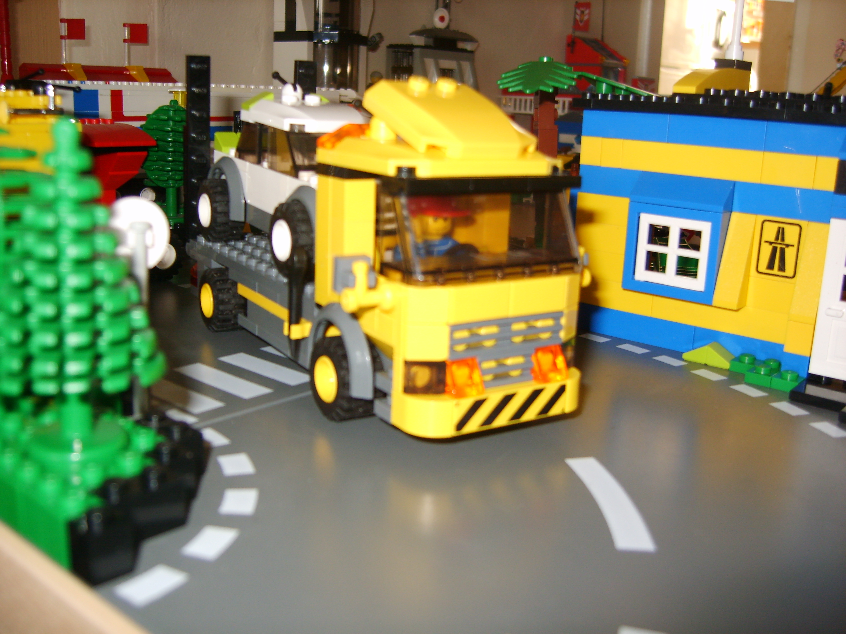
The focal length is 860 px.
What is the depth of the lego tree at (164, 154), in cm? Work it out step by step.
Endpoints: (175, 99), (171, 222)
Physical size: about 5.8 cm
Size in pixels = sqrt((175 - 171)^2 + (222 - 99)^2) = 123 px
Depth = focal length * physical size / size in pixels = 860 * 5.8 / 123 = 40.6 cm
